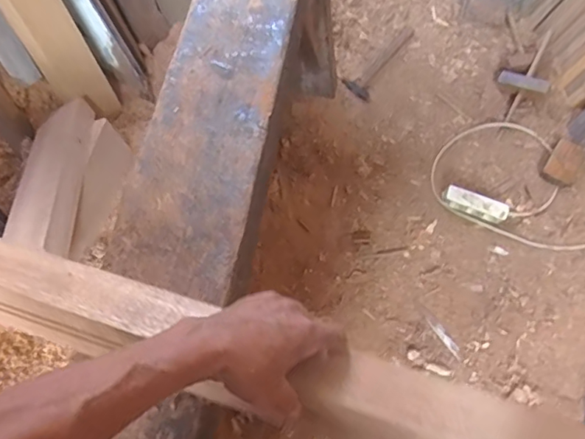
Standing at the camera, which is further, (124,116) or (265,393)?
(124,116)

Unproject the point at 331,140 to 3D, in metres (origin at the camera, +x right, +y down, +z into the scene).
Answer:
(0.109, -0.220, 1.449)

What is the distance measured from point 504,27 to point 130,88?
1098 mm

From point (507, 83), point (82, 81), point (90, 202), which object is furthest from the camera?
point (507, 83)

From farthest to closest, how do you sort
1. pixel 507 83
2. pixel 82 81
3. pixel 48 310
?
pixel 507 83, pixel 82 81, pixel 48 310

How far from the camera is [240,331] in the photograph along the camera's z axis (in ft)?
1.394

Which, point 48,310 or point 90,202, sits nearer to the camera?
point 48,310

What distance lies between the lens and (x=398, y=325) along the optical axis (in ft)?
4.066

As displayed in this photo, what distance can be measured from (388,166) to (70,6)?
2.844 feet

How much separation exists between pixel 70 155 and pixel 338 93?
2.503ft

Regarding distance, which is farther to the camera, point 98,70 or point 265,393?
point 98,70

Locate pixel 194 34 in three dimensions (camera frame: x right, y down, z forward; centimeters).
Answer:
(-15.9, -30.1, 84.9)

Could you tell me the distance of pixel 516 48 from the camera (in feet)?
5.011

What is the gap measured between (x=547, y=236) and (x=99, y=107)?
1138mm

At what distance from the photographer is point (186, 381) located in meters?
0.401

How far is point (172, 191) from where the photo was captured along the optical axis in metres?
0.716

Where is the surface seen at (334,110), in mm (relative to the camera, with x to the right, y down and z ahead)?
(118, -307, 1477)

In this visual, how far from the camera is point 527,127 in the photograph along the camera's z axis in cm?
142.2

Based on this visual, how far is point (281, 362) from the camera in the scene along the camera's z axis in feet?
1.438

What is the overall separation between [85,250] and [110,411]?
70.0 cm

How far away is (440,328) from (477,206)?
312 mm

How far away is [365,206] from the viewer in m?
1.375

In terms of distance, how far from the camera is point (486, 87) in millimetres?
1482
